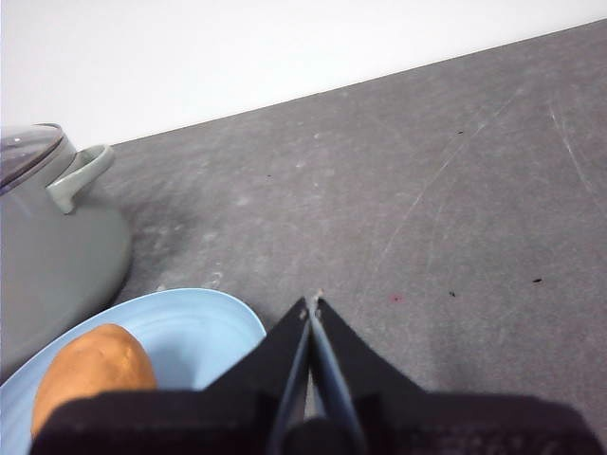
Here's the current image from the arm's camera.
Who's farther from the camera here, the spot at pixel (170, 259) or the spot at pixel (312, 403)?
The spot at pixel (170, 259).
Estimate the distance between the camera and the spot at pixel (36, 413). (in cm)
22.2 centimeters.
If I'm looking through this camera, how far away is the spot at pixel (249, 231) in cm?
41.8 centimeters.
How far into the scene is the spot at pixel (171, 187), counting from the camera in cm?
56.7 centimeters.
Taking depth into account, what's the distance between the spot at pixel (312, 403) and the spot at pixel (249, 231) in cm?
21.7 centimeters.
